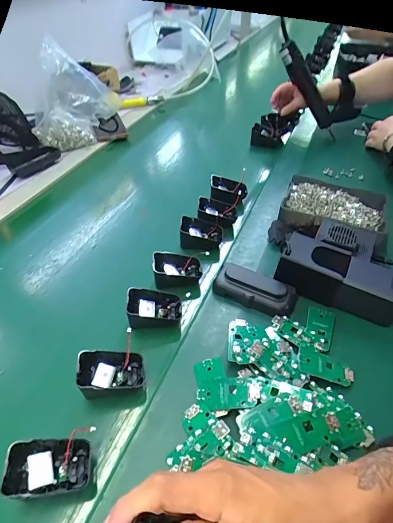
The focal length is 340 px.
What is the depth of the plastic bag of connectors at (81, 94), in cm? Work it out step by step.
Opposite edges: (49, 36), (49, 146)
Physical size: about 24.3 cm
Apparent size = 146 - 36 = 110 px
Distance from the camera = focal length * physical size / apparent size = 340 * 24.3 / 110 = 75.1 cm
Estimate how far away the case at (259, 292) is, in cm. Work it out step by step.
Opposite edges: (217, 275), (295, 306)
Physical size: about 11.2 cm
Apparent size = sqrt((295 - 217)^2 + (306 - 275)^2) = 84 px
Distance from the camera = focal length * physical size / apparent size = 340 * 11.2 / 84 = 45.3 cm
